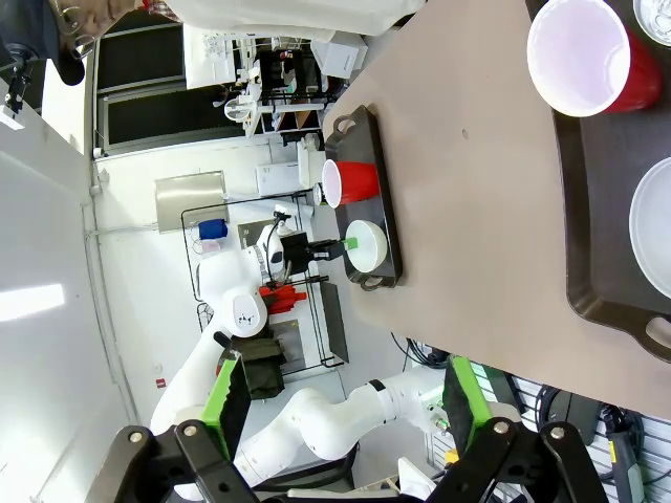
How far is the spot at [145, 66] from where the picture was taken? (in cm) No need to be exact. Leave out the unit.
368
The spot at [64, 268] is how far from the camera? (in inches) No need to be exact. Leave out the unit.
112
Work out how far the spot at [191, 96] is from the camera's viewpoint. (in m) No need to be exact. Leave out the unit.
3.86
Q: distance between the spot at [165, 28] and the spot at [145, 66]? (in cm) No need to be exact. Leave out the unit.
54
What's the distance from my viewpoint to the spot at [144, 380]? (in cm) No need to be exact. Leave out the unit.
387
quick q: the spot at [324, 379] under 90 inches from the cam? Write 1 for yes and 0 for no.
0
